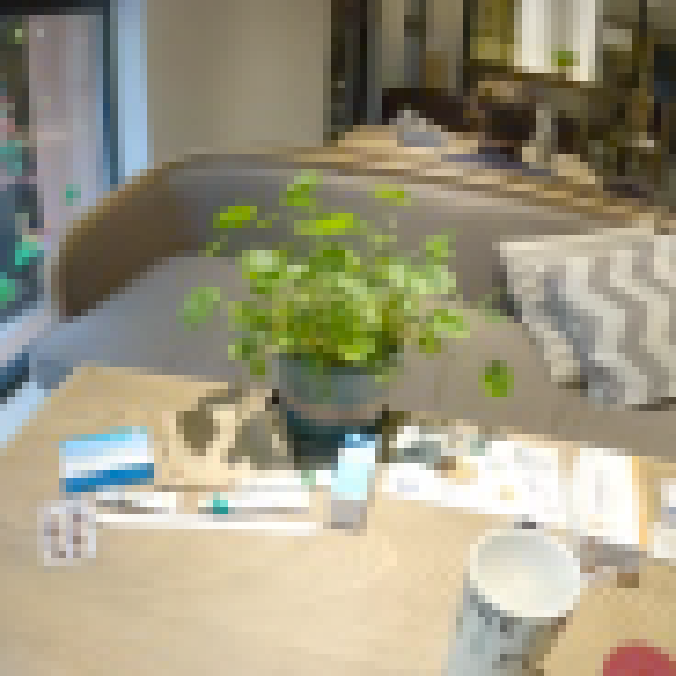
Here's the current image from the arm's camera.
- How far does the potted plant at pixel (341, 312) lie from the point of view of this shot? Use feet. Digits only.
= 2.2
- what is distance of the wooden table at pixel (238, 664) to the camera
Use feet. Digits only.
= 1.6
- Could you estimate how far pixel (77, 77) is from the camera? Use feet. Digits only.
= 5.5
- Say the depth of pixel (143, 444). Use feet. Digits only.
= 2.3
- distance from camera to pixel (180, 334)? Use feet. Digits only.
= 4.5
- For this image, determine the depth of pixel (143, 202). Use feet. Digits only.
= 5.5
